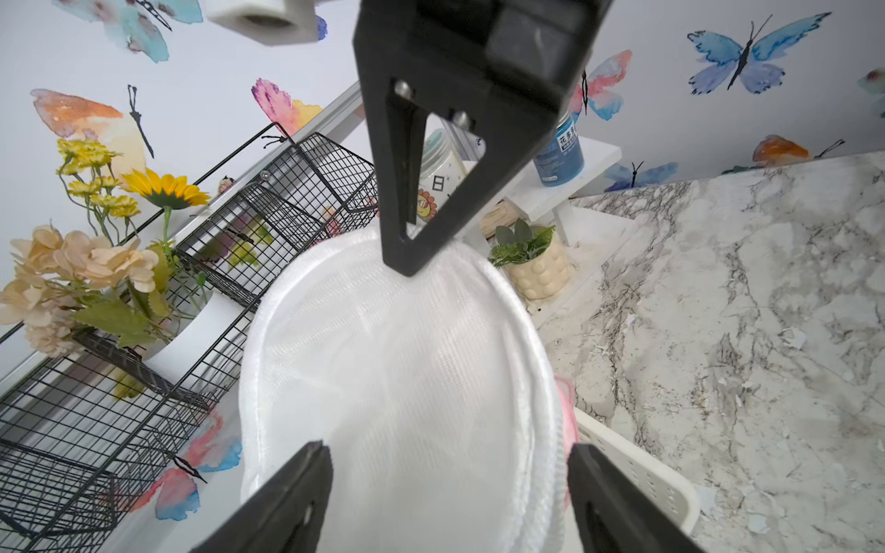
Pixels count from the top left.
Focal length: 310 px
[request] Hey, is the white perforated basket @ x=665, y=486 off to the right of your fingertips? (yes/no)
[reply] Yes
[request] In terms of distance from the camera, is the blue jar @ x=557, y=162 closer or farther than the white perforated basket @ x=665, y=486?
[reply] Farther
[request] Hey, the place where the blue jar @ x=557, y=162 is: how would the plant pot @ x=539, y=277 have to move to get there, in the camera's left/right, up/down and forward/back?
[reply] 0.006 meters right / 0.148 meters up / 0.064 meters back
